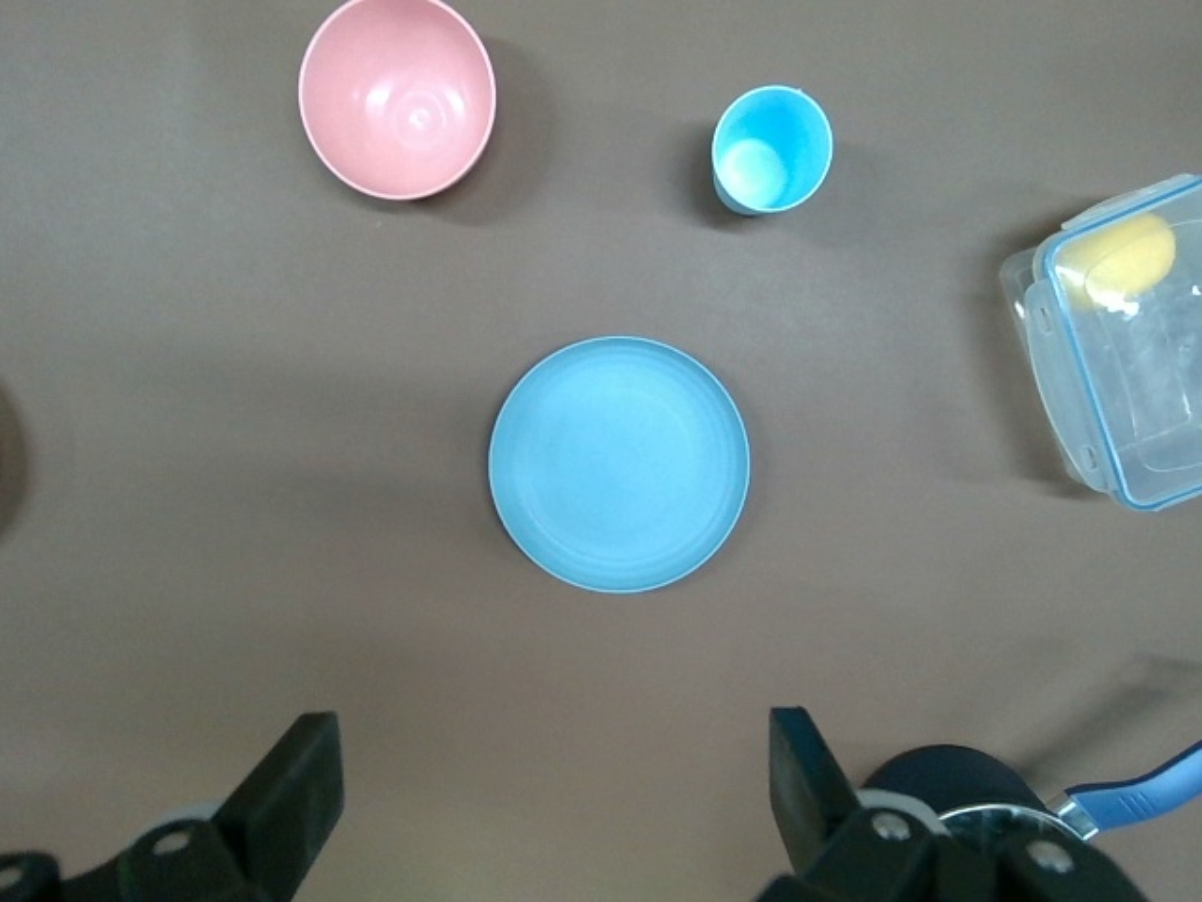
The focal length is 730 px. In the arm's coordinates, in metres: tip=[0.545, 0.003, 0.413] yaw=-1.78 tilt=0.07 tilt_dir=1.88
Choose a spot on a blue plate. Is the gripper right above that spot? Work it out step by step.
Blue plate: at (620, 455)
Spot straight below the gripper: (617, 451)
Error right in the image ≈ 0.003 m
Error up in the image ≈ -0.003 m
Image right, in the arm's axes = (cos(yaw), sin(yaw)) = (cos(-1.78), sin(-1.78)) = (-0.208, -0.978)
Image up, in the arm's axes = (-sin(yaw), cos(yaw)) = (0.978, -0.208)
Move = error right · image right + error up · image up = 0.003 · (-0.208, -0.978) + (-0.003) · (0.978, -0.208) = (-0.004, -0.002) m
Target = tip + move = (0.545, 0.003) + (-0.004, -0.002) = (0.541, 0.001) m
Length of the move = √((-0.004)² + (-0.002)²) = 0.004 m
Lined up (within 0.02 m)? 0.004 < 0.02, so yes
